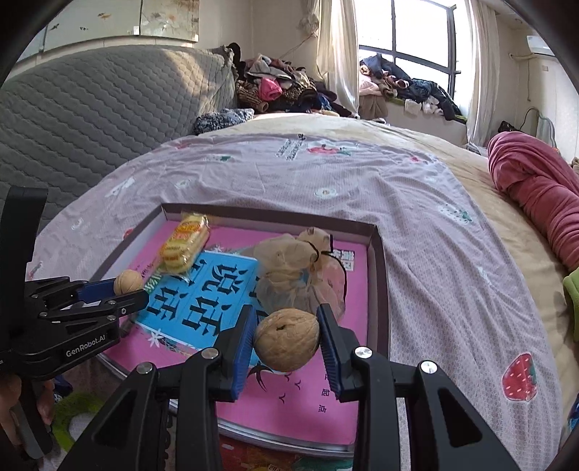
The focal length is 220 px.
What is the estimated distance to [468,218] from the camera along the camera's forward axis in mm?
295

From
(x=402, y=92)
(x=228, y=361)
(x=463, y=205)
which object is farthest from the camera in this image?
(x=402, y=92)

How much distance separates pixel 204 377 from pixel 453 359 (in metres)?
0.196

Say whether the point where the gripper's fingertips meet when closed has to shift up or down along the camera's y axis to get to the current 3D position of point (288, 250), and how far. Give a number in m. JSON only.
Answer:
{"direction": "up", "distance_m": 0.039}

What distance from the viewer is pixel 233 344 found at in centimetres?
8.0

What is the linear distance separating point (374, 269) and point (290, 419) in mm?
156

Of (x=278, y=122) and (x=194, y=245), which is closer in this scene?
(x=194, y=245)

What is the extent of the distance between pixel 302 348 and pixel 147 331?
16.3 cm

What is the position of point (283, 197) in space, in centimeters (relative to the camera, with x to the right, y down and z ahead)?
(-0.5, -8.6, 33.3)

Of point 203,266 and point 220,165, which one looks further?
point 220,165

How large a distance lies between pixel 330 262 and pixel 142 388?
163mm

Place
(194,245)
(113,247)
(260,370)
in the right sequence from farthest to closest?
1. (113,247)
2. (194,245)
3. (260,370)

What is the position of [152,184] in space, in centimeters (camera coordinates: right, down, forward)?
(-29.9, -15.2, 40.9)

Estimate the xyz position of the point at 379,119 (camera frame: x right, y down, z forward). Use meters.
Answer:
(0.912, -1.333, 1.776)

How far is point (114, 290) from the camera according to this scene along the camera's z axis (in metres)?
0.164

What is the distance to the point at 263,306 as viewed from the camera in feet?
0.629

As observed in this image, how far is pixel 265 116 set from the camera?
1.186m

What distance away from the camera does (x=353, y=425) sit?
0.377ft

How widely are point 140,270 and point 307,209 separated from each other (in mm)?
240

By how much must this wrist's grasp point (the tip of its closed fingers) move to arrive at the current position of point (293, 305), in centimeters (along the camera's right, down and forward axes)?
(0.4, 0.5, 4.3)

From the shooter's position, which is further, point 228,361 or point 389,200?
point 389,200

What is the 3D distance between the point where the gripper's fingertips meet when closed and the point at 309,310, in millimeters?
42

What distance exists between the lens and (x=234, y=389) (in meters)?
0.061

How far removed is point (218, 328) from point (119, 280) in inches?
4.23

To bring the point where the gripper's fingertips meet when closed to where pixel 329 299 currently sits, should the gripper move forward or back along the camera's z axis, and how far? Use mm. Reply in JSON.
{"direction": "forward", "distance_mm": 41}

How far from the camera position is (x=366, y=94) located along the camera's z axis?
5.819ft

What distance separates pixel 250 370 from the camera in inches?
6.02
